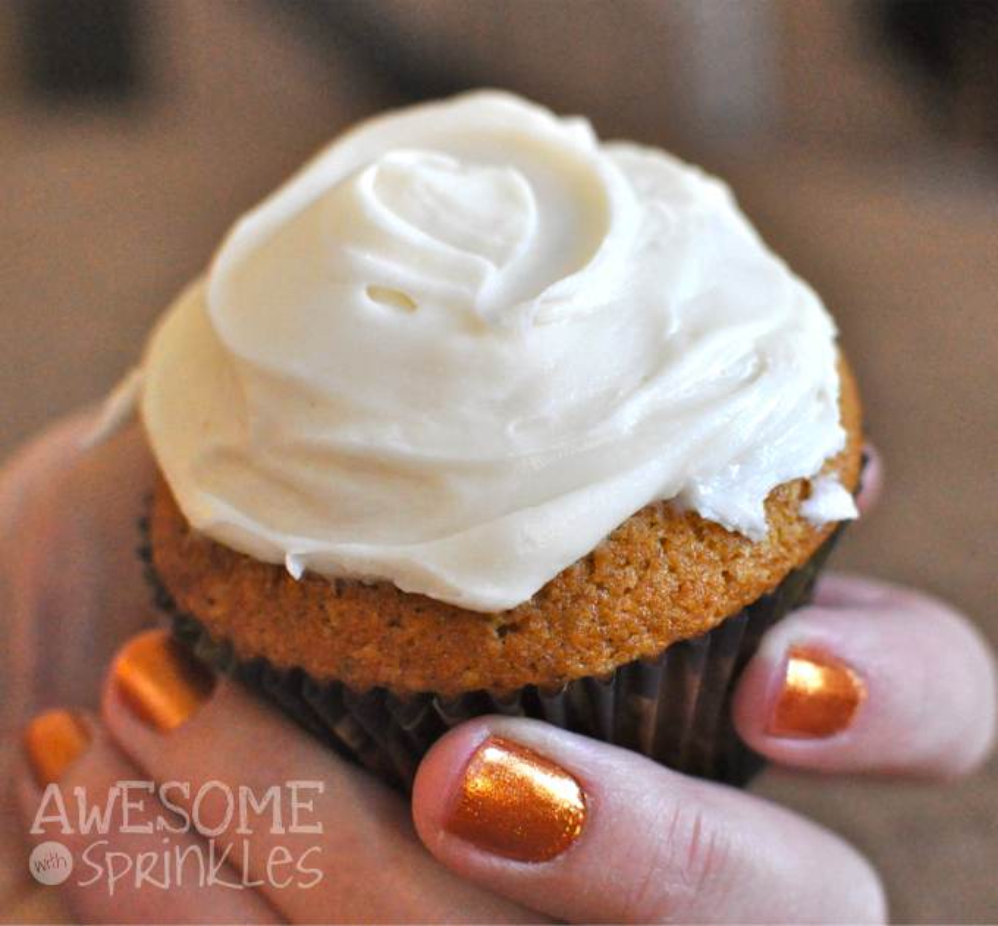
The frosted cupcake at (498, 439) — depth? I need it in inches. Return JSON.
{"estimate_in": 4.6}
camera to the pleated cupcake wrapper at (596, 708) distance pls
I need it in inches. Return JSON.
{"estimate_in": 5.1}
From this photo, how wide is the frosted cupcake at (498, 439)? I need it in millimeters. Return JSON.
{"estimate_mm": 68}
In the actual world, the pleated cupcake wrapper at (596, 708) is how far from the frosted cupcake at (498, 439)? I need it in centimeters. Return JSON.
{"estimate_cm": 3.0}
